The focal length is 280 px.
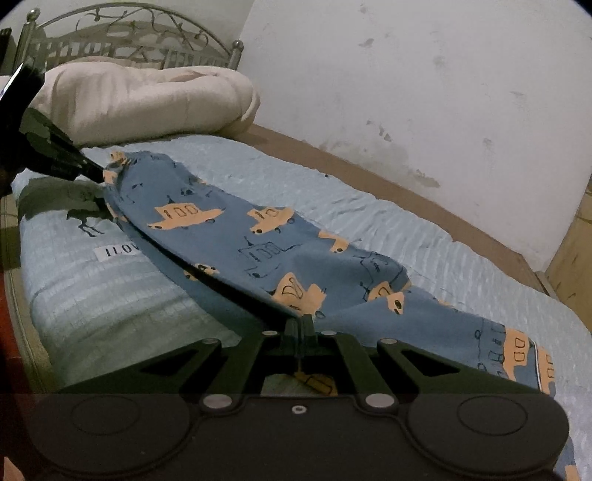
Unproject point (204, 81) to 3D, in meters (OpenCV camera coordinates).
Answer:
(-0.309, -0.564, 0.736)

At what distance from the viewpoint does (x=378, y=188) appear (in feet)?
3.480

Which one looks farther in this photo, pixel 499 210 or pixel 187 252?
pixel 499 210

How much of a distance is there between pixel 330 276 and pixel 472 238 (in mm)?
934

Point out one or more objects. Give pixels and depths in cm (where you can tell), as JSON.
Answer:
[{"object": "metal headboard", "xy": [122, 41]}, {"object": "label", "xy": [118, 252], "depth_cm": 19.4}, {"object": "pants", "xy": [259, 237], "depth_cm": 29.5}]

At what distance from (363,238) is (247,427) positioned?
383mm

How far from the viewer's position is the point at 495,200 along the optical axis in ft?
3.599

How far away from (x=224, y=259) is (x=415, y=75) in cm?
143.3

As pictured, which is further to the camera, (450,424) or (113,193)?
(113,193)

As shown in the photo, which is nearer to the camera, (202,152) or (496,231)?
(202,152)

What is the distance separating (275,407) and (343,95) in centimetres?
160.7

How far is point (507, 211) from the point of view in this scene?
1072mm

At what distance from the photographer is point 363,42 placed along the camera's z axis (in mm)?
1172

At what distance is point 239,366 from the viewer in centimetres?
7.3

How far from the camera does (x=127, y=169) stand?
30.3 centimetres

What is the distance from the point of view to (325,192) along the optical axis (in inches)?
21.69

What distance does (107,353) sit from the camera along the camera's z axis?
0.126m

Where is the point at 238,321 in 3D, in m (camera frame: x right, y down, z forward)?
(-0.041, 0.044, 0.180)
